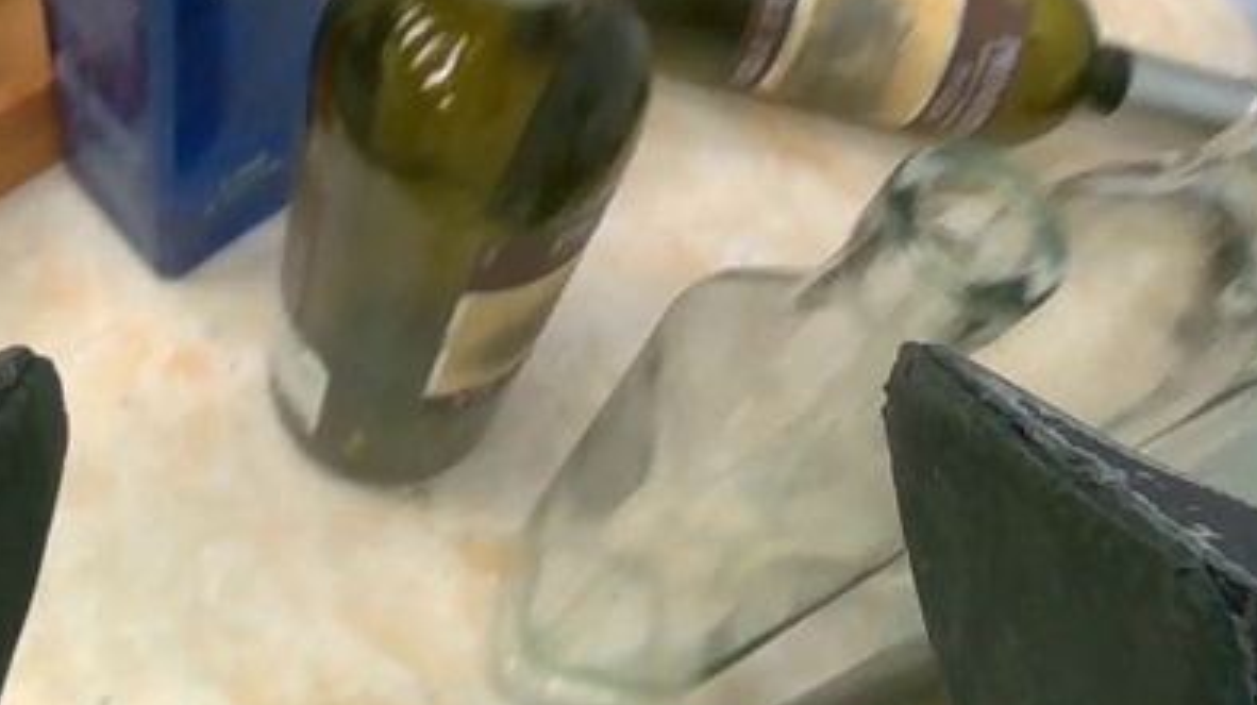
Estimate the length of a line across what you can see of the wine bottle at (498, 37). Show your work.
True size ≈ 6.8 cm
Edge pixels: (326, 10), (648, 62)
Apparent size = √((648 - 326)² + (62 - 10)²) = 326 px
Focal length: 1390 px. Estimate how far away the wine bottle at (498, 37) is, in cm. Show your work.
Distance = focal length × true size / apparent size = 1390 × 6.8 / 326 = 29.0 cm
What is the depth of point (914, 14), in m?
0.490
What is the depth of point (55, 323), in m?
0.441
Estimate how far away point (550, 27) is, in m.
0.266
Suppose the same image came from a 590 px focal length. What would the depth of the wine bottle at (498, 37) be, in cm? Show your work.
Distance = focal length × true size / apparent size = 590 × 6.8 / 326 = 12.3 cm
